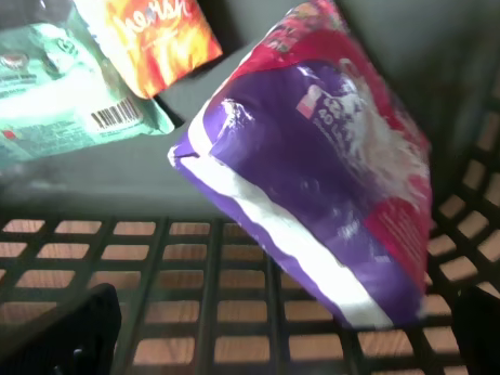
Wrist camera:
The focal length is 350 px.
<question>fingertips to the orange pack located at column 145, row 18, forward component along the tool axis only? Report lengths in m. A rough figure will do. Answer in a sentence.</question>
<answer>The approach depth from the fingertips to the orange pack located at column 145, row 18 is about 0.11 metres.</answer>
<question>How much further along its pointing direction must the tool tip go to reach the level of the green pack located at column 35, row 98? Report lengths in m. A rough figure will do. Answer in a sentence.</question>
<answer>The along-axis distance from the fingertips to the green pack located at column 35, row 98 works out to 0.12 metres.</answer>
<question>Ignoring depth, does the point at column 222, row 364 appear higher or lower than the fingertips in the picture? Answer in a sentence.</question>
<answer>The point at column 222, row 364 is lower in the picture.</answer>
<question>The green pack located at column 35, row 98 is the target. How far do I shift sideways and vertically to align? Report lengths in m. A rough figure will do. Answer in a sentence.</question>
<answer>The planar move that aligns the end effector with the green pack located at column 35, row 98 is 0.13 metres to the left and 0.03 metres up.</answer>
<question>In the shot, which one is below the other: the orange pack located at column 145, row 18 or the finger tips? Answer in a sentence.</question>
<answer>The finger tips appear below the orange pack located at column 145, row 18 in the shot.</answer>
